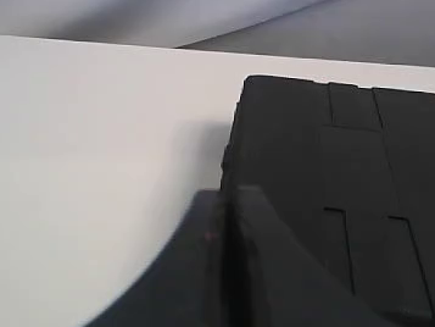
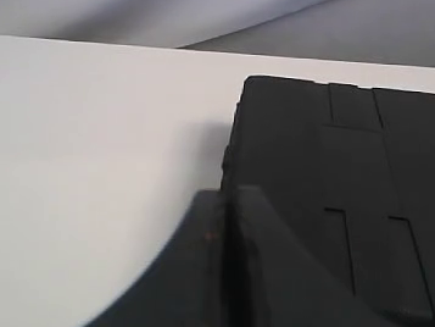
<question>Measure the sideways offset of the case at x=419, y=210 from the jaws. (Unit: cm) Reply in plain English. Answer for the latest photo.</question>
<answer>11.9 centimeters right to line up with the case at x=419, y=210.</answer>
